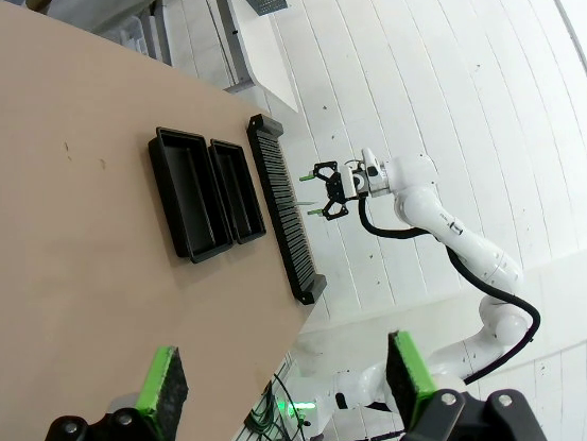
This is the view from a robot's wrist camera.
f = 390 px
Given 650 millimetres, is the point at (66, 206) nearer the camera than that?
Yes.
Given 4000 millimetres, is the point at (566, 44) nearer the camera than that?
Yes.
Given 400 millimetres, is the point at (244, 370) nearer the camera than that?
No.
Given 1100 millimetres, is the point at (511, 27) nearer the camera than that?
No.
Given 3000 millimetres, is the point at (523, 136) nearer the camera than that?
Yes.
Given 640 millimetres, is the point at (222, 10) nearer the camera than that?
No.
